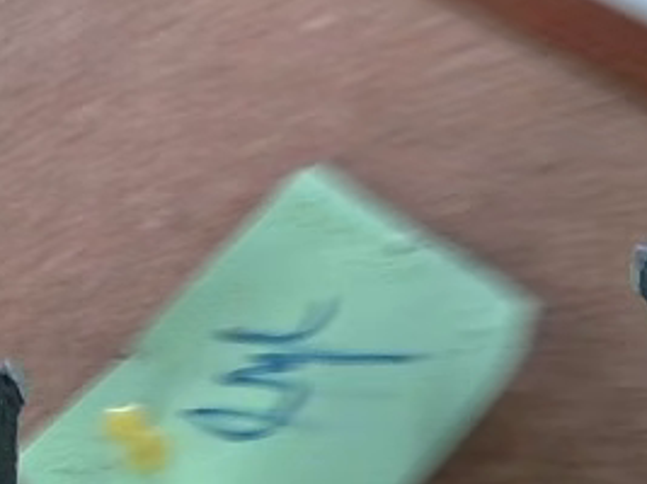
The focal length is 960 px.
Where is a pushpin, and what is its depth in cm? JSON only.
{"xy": [127, 424], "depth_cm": 16.2}
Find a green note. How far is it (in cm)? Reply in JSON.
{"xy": [338, 347], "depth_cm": 16.4}
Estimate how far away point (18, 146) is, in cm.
19.9
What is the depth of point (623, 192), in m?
0.172
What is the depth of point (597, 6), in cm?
19.5
